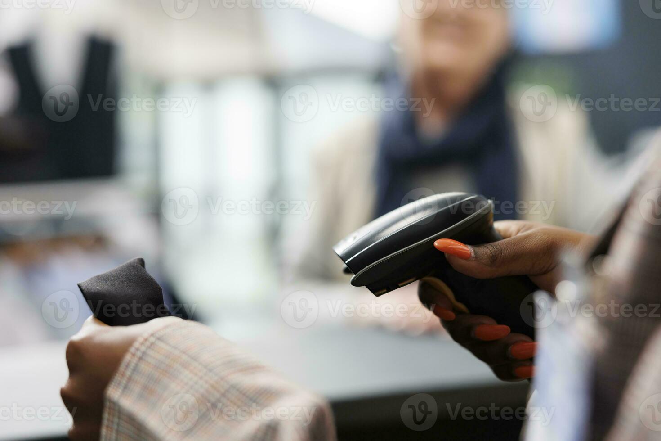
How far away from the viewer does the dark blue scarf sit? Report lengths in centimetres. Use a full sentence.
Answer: The dark blue scarf sits 136.8 cm from the camera.
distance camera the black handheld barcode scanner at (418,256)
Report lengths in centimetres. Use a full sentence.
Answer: The depth at the black handheld barcode scanner at (418,256) is 52.7 cm.
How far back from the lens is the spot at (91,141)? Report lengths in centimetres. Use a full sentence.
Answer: Seen from the camera, the spot at (91,141) lies at a depth of 182.2 cm.
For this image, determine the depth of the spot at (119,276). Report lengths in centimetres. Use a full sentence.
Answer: The camera is separated from the spot at (119,276) by 53.0 cm.
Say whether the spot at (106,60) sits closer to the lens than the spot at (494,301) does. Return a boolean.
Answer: False
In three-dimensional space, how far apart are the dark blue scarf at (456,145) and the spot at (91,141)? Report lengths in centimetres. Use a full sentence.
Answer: The distance of the dark blue scarf at (456,145) from the spot at (91,141) is about 90.2 cm.
